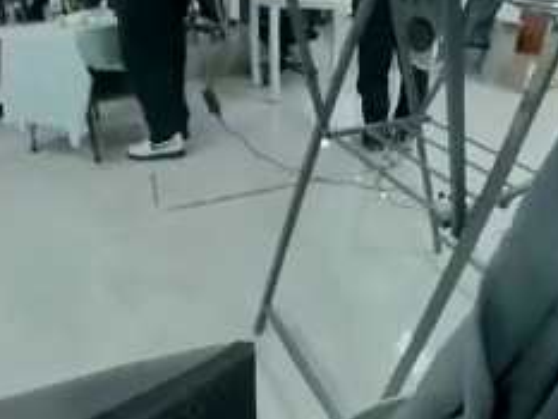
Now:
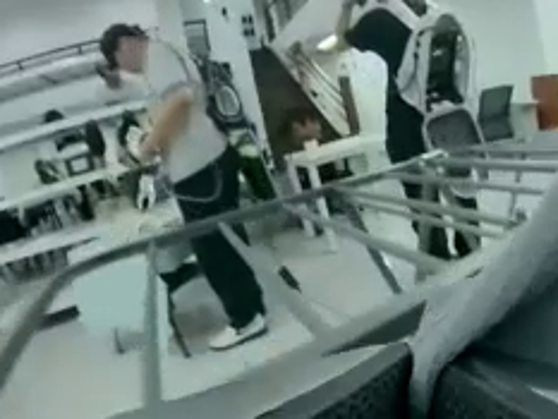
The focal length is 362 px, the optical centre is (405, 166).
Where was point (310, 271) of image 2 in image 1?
[244, 111]
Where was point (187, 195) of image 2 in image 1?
out of view
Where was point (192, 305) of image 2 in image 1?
[117, 123]
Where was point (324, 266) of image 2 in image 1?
[261, 112]
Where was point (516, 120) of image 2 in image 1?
[495, 35]
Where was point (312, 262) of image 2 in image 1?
[250, 104]
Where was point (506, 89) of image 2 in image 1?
[495, 2]
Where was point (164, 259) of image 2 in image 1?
[92, 54]
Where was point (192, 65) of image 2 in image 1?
out of view
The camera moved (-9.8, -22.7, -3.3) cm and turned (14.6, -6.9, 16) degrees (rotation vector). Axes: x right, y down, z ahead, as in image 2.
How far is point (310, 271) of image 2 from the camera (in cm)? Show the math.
Same point in image 1: (244, 111)
Lens distortion: too large to triangulate
Depth ≈ 251.8 cm
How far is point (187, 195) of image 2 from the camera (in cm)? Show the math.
Same point in image 1: out of view, so can't triangulate
Depth ≈ 153.0 cm
